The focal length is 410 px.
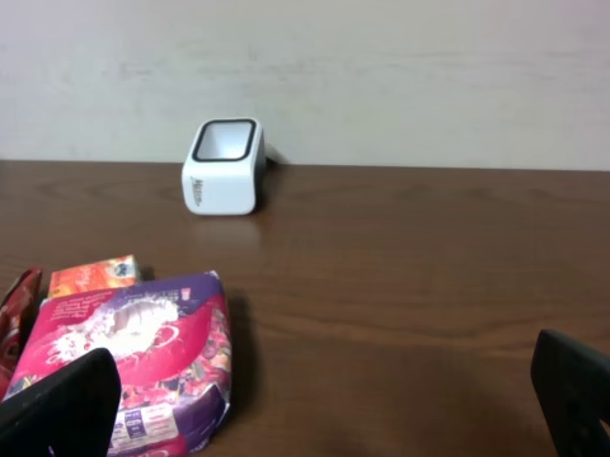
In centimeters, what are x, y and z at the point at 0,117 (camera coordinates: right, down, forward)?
(-50.3, -18.4, 68.5)

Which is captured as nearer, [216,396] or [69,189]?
[216,396]

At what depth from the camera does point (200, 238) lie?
1.525 ft

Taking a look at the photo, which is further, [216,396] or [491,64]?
[491,64]

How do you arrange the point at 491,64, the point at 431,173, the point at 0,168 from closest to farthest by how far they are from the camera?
the point at 491,64 < the point at 431,173 < the point at 0,168

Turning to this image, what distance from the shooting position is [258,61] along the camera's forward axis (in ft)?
1.819

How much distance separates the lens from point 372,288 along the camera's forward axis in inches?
14.60

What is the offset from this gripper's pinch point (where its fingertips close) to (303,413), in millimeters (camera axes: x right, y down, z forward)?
(-3, 87, 175)

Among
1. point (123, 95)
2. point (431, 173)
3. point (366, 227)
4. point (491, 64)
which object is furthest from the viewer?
point (123, 95)

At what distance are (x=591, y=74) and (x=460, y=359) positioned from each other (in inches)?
15.99

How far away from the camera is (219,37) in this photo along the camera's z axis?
54.9cm

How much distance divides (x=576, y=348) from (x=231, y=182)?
42.5cm

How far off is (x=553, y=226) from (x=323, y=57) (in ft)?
1.125

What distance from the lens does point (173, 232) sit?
0.477 m

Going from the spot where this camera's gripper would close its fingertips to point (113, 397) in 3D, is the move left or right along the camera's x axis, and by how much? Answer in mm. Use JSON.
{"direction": "left", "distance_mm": 47}

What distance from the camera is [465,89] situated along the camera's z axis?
518mm

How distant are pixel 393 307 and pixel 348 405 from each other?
0.102m

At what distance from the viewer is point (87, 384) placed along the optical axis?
3.42 inches

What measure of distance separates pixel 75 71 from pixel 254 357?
54.3 centimetres

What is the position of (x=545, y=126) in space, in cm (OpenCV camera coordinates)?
(31.1, -13.2, 52.1)

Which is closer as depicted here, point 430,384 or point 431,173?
point 430,384

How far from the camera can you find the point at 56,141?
0.689m

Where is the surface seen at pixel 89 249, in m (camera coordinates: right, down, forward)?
(-0.238, 0.023, 0.459)

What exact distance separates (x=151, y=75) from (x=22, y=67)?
0.214 m

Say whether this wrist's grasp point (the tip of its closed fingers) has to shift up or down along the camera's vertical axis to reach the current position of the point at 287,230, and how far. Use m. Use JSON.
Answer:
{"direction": "up", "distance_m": 0.032}

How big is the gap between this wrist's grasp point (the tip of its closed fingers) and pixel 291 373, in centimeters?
21.5

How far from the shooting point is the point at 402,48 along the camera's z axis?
1.670ft
